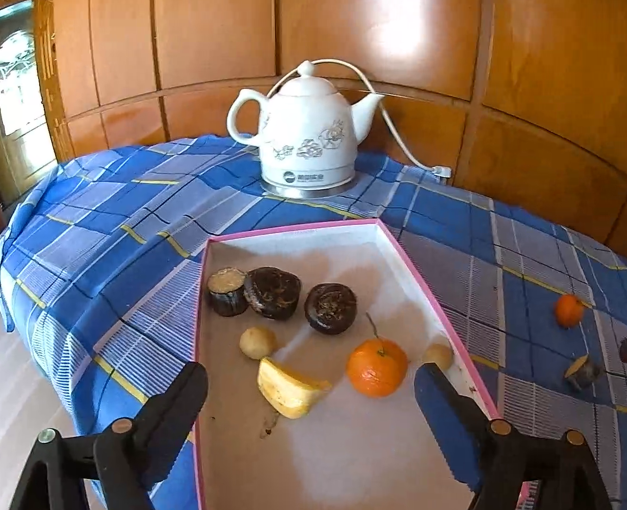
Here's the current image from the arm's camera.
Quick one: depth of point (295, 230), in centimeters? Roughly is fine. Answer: 31 cm.
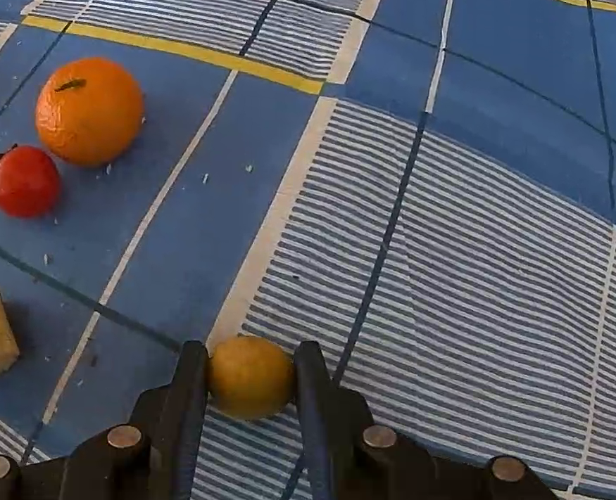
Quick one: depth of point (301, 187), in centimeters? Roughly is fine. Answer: 15 cm.
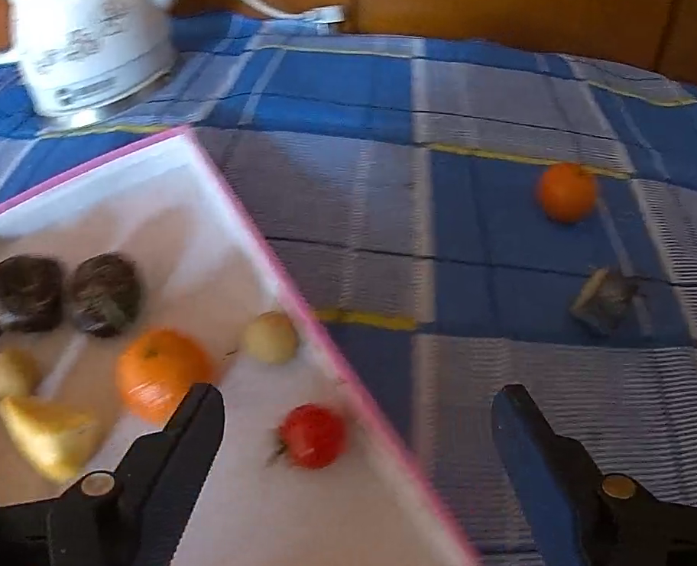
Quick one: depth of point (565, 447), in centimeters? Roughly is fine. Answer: 8 cm.
